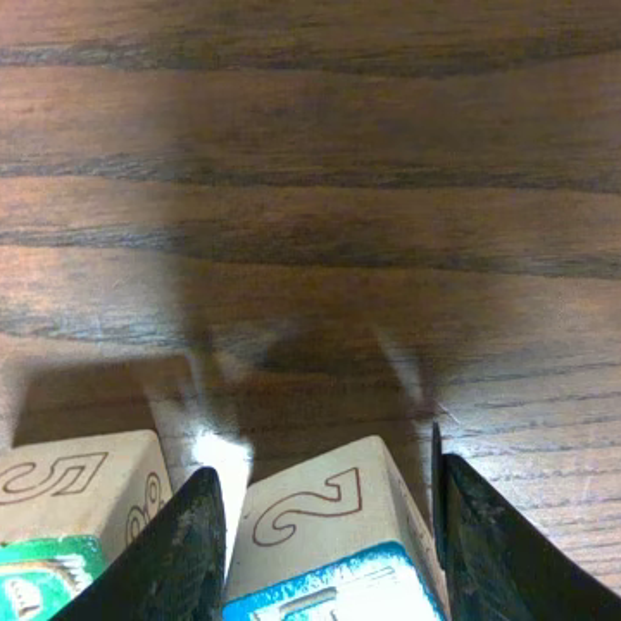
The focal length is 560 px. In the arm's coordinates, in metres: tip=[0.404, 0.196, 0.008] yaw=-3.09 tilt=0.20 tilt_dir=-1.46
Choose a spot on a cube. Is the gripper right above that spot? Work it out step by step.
Cube: at (332, 561)
Where the gripper would land: (315, 512)
Gap right in the image ≈ 0.002 m
Gap up in the image ≈ 0.003 m
Image right, in the arm's axes = (cos(yaw), sin(yaw)) = (cos(-3.09), sin(-3.09)) = (-0.999, -0.052)
Image up, in the arm's axes = (-sin(yaw), cos(yaw)) = (0.052, -0.999)
Move = gap right * image right + gap up * image up = 0.002 * (-0.999, -0.052) + 0.003 * (0.052, -0.999) = (-0.002, -0.003) m
Target = tip + move = (0.404, 0.196) + (-0.002, -0.003) = (0.402, 0.193) m
Distance to move = sqrt((-0.002)^2 + (-0.003)^2) = 0.004 m
Lined up (within 0.02 m)? 0.004 < 0.02, so yes
